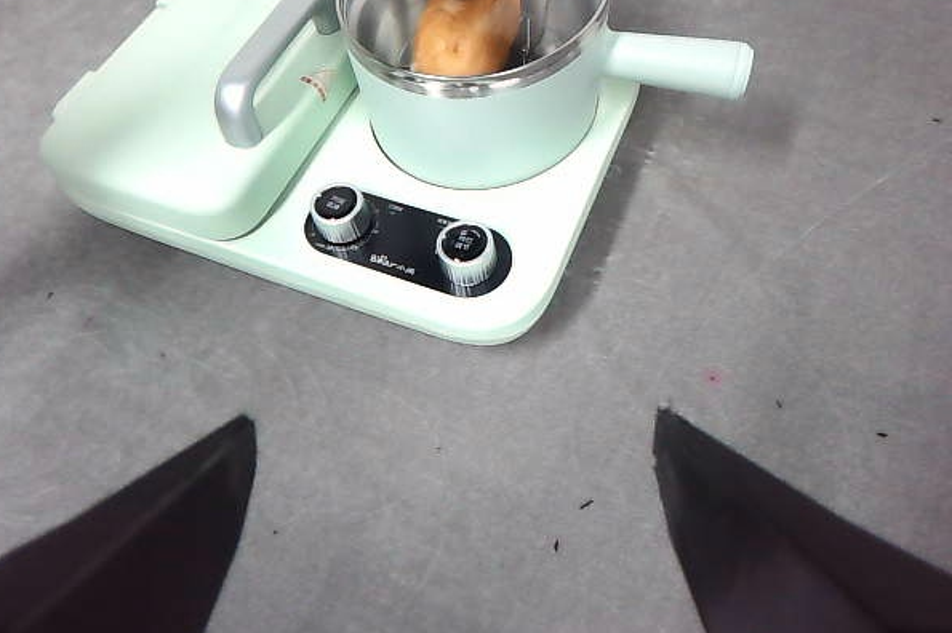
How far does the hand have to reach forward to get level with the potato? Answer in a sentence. Looking down the gripper's axis, the fingertips are behind the potato by 0.342 m.
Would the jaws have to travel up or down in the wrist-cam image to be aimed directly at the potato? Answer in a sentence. Going by the hand-eye camera, the hand must shift toward the potato up.
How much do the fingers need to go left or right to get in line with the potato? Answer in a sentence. Measured sideways from the fingers, the position of the potato is 0.009 m to the right.
